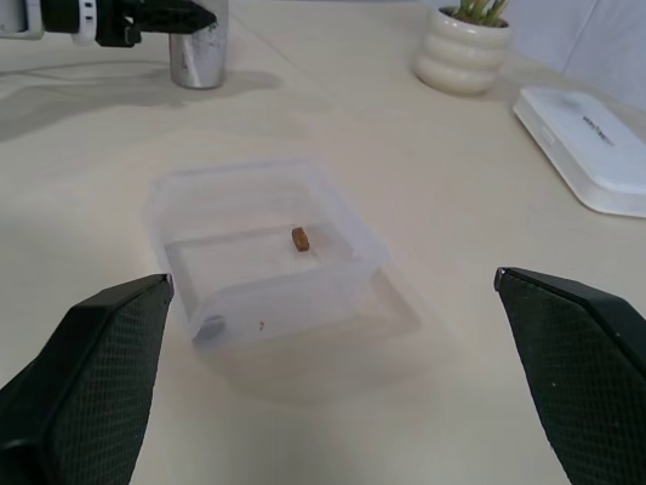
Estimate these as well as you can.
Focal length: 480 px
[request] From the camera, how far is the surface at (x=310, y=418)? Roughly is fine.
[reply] 21 cm
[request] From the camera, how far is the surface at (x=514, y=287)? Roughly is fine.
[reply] 10 cm
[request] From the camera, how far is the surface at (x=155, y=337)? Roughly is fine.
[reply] 9 cm
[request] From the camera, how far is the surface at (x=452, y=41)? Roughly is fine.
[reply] 53 cm
